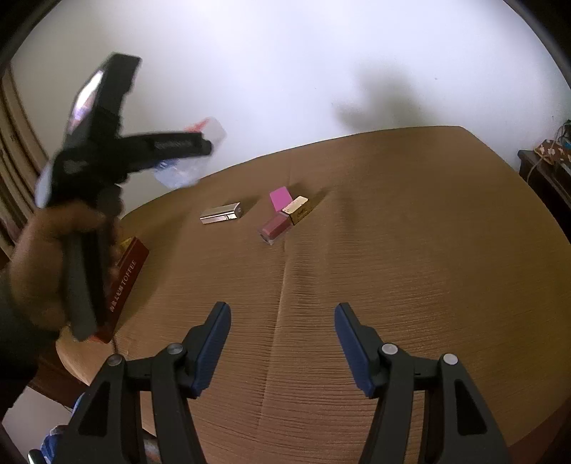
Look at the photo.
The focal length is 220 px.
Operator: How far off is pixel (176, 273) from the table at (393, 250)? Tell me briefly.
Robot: 329 mm or so.
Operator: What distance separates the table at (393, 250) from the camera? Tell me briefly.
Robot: Depth: 226 mm.
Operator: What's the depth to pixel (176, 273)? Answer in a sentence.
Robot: I'd say 341 mm.
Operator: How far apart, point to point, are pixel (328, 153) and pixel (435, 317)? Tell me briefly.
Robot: roughly 381 mm
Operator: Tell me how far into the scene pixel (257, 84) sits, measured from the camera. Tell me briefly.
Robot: Around 405 mm.
